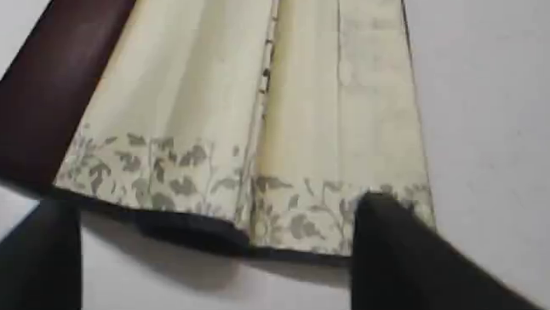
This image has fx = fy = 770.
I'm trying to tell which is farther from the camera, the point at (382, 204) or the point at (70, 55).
point at (70, 55)
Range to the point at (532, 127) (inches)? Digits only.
11
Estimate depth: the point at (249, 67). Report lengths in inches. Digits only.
9
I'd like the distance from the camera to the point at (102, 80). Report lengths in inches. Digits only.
10
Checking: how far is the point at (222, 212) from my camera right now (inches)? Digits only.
8
